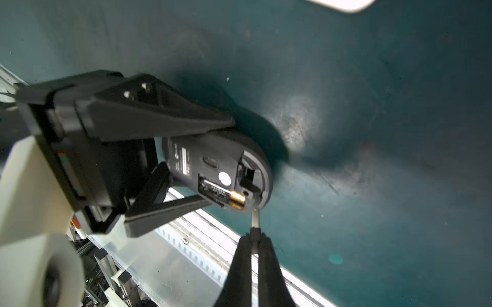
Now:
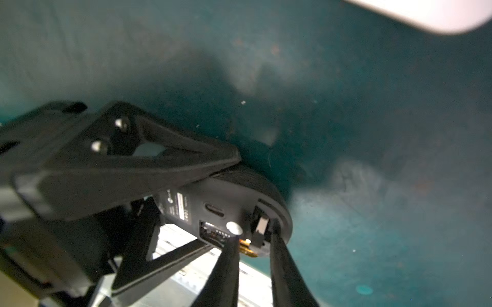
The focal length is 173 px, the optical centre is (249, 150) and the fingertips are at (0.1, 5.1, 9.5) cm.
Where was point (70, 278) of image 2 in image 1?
[98, 194]
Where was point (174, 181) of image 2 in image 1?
[179, 129]
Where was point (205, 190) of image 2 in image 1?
[203, 143]
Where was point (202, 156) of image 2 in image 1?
[202, 115]
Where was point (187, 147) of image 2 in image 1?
[192, 109]
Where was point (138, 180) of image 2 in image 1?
[153, 121]
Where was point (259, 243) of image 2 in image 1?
[244, 193]
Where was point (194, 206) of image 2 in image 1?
[194, 159]
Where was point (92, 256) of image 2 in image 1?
[114, 183]
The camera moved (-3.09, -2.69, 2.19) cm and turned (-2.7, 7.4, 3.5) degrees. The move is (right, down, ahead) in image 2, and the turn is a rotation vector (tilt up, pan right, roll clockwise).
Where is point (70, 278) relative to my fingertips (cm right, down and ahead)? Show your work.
In image 1: (98, 194)
Lens distortion: small
Without the rotation = (98, 194) rotated by (2.7, -7.4, -3.5) degrees = (59, 202)
Disparity in y = 202 - 278 = -76 px
Pixels from centre = 202 - 150 = 52 px
Depth = (focal length · move down - pixels from centre · move ahead) / disparity = (173 · (-2.69) - 52 · 2.19) / (-76) = (-465.37 - 113.88) / (-76) = -579.25 / (-76) = 7.6 cm
Right of the camera ≈ -7.9 cm
Down from the camera ≈ 5.3 cm
Offset = (right, down, depth) - fingertips = (-7.9, 5.3, 7.6) - (0.1, 5.1, 9.5) = (-8.0, 0.2, -1.9) cm
If I closed now, would that point be between the fingertips? no
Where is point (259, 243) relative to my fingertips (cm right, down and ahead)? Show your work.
In image 1: (244, 193)
Lens distortion: small
Without the rotation = (244, 193) rotated by (2.7, -7.4, -3.5) degrees = (224, 186)
Disparity in y = 186 - 243 = -57 px
Pixels from centre = 186 - 150 = 36 px
Depth = (focal length · move down - pixels from centre · move ahead) / disparity = (173 · (-2.69) - 36 · 2.19) / (-57) = (-465.37 - 78.84) / (-57) = -544.21 / (-57) = 9.5 cm
Right of the camera ≈ 0.6 cm
Down from the camera ≈ 4.8 cm
Offset = (right, down, depth) - fingertips = (0.6, 4.8, 9.5) - (0.1, 5.1, 9.5) = (0.5, -0.3, 0.0) cm
If I closed now, would that point be between the fingertips? yes
